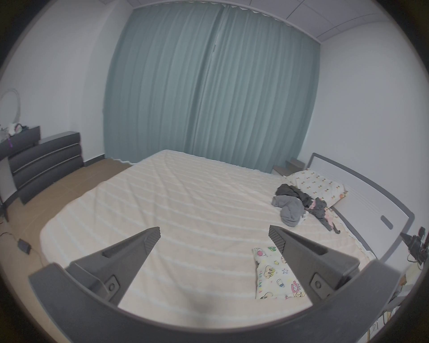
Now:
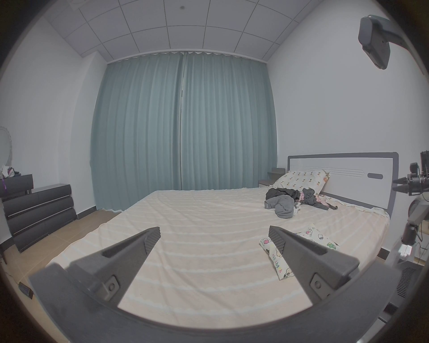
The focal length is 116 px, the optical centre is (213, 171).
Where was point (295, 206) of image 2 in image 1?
[302, 215]
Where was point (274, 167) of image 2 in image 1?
[295, 158]
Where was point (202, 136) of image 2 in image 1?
[228, 101]
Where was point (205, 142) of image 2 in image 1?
[229, 109]
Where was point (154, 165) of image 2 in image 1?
[168, 122]
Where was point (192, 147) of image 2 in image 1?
[213, 111]
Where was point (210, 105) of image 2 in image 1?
[245, 69]
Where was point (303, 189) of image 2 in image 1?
[317, 199]
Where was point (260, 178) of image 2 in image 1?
[276, 164]
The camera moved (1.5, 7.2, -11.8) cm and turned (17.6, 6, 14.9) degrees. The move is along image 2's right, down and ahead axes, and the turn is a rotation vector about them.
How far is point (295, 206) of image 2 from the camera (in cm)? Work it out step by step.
Same point in image 1: (302, 215)
Lens distortion: too large to triangulate
Estimated depth ≈ 74.1 cm
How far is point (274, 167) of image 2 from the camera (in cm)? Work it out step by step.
Same point in image 1: (295, 158)
Lens distortion: too large to triangulate
Estimated depth ≈ 199.6 cm
